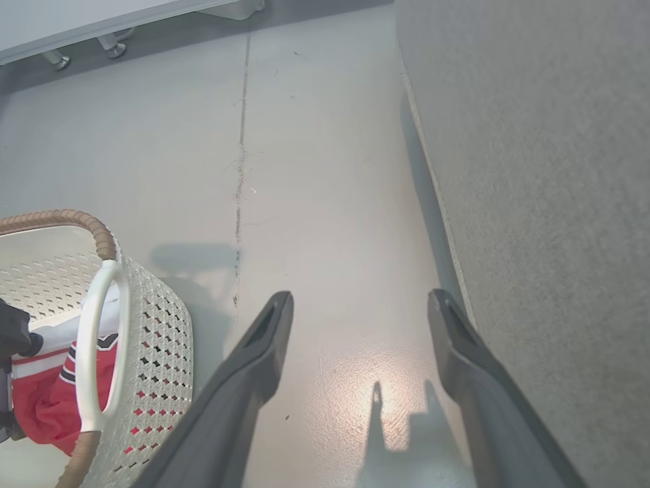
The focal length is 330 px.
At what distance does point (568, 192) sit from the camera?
101 millimetres

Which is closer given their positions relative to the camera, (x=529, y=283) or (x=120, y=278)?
(x=529, y=283)

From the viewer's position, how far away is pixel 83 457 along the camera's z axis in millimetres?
190

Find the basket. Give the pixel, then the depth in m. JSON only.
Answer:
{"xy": [152, 339], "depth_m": 0.264}

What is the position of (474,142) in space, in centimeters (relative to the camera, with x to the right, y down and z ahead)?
(7.8, -5.3, 17.1)

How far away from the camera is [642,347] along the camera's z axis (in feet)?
0.257

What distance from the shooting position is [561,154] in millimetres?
102

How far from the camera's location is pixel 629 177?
0.255 feet

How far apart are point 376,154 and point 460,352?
38.4 centimetres

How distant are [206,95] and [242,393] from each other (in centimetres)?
56.6

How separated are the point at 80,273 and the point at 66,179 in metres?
0.253

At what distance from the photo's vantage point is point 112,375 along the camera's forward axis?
0.768ft

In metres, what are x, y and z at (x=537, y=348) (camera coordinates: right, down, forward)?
(0.089, 0.044, 0.134)

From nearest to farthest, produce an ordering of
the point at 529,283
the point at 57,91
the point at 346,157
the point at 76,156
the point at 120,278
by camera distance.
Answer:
the point at 529,283 → the point at 120,278 → the point at 346,157 → the point at 76,156 → the point at 57,91

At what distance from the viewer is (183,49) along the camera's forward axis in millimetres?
610

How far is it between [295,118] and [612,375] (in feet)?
1.543

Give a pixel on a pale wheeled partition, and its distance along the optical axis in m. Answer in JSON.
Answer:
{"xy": [58, 20], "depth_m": 0.540}

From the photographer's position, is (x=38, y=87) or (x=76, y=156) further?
(x=38, y=87)

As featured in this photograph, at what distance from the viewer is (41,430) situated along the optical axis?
235mm
